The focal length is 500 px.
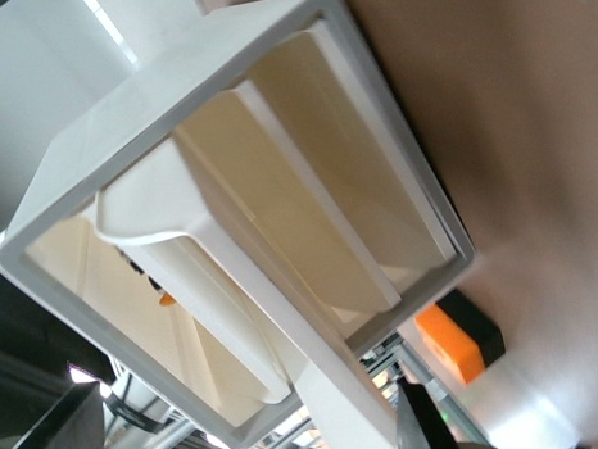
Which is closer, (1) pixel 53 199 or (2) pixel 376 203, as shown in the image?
(1) pixel 53 199

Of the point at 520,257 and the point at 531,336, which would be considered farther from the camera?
the point at 531,336

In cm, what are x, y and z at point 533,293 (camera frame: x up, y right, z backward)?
(-5.6, 19.0, -41.0)

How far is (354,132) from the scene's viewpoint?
44.0 centimetres

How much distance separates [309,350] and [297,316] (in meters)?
0.026

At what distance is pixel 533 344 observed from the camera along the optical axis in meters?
0.498

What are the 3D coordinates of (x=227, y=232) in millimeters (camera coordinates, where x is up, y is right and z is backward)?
(-4, -34, -235)

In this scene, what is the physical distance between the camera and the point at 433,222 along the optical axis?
0.443 meters

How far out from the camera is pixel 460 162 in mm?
365

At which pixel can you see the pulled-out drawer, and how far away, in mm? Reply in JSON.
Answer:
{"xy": [252, 294], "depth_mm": 247}

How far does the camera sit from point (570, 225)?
293 mm

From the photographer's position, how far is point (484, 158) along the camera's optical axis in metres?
0.330

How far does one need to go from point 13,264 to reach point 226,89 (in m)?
0.184

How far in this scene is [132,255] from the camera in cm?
34.9

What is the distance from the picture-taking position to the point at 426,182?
0.414 m

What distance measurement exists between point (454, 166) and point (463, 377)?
0.320 meters

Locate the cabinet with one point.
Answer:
(239,216)

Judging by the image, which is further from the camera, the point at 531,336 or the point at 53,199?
the point at 531,336

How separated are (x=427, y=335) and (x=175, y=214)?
43.2 centimetres
